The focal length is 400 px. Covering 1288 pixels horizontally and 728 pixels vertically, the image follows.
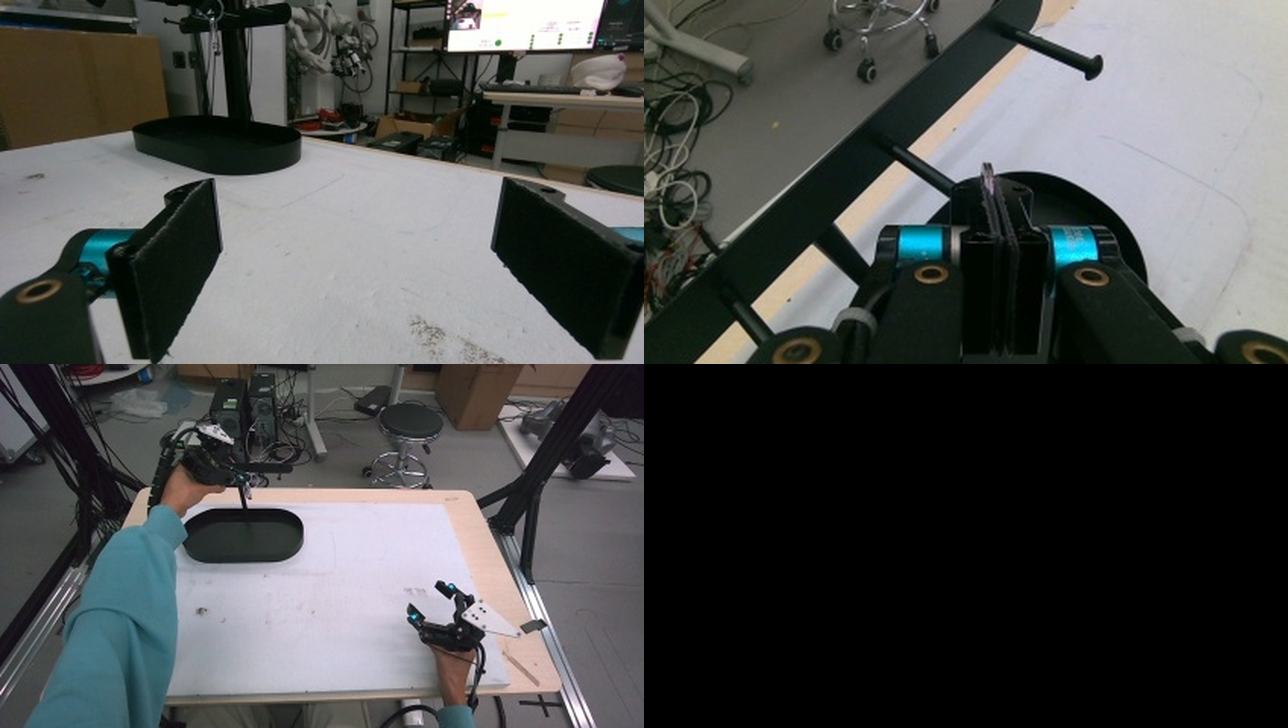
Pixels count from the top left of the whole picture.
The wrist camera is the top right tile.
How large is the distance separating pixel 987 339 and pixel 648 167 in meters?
1.50

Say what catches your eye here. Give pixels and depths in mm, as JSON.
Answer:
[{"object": "cross bar", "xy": [837, 187], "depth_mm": 125}]

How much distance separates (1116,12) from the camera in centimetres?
43.2

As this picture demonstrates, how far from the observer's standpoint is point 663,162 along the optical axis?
120.4cm

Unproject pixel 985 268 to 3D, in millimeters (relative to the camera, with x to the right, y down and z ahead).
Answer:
(4, 18, 81)

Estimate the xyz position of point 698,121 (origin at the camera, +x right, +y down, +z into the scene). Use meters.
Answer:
(-0.891, -0.201, 1.272)

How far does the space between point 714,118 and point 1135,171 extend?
1384mm

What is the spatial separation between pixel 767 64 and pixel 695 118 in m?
0.30

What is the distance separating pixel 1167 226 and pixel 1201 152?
0.08 meters

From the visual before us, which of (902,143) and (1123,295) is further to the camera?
(902,143)

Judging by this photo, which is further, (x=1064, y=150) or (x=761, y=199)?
(x=761, y=199)

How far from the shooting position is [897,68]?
1.34 m

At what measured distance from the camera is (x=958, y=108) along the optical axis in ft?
1.25

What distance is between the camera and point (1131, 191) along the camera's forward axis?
32.2cm

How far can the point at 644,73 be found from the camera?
1.41 m

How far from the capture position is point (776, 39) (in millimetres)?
1474

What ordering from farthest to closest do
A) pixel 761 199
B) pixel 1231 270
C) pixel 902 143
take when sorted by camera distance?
pixel 761 199, pixel 1231 270, pixel 902 143

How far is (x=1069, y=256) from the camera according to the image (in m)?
0.08
